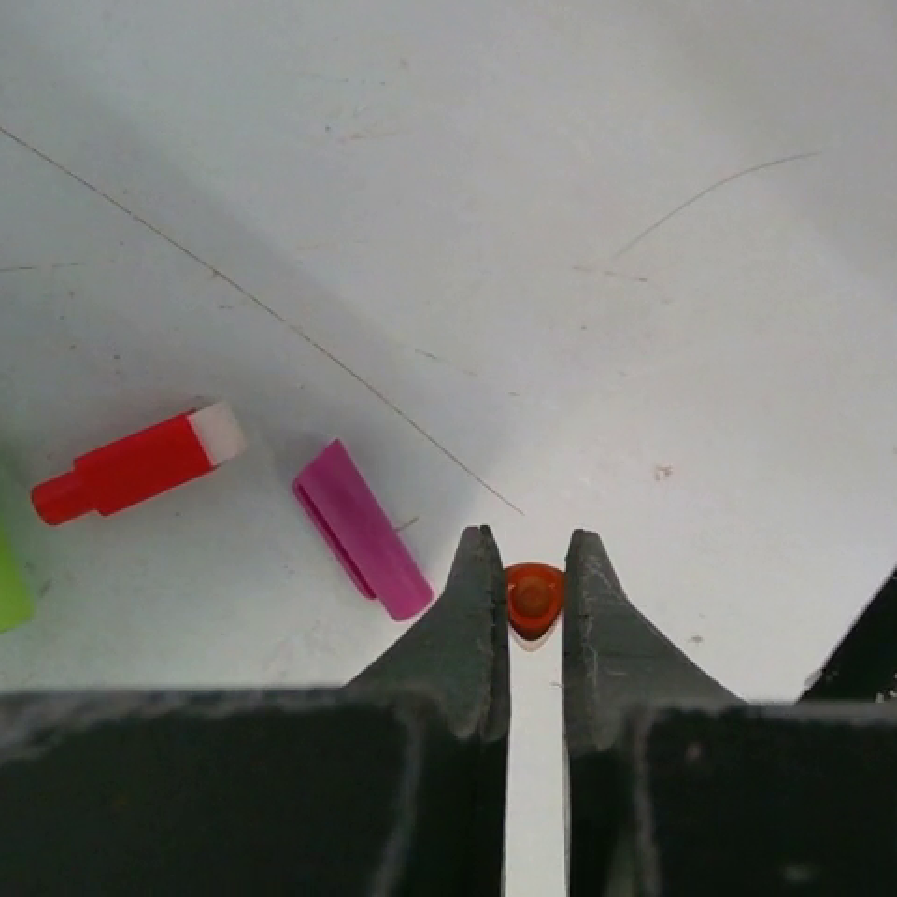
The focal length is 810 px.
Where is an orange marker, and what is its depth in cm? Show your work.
Location: (535, 583)
Opposite edges: (535, 563), (535, 641)
Apparent size = 641 - 563 = 78 px
True size: about 1.3 cm
Depth = focal length * true size / apparent size = 810 * 1.3 / 78 = 13.5 cm
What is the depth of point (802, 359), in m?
0.20
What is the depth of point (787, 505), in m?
0.21
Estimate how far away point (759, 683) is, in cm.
21.3
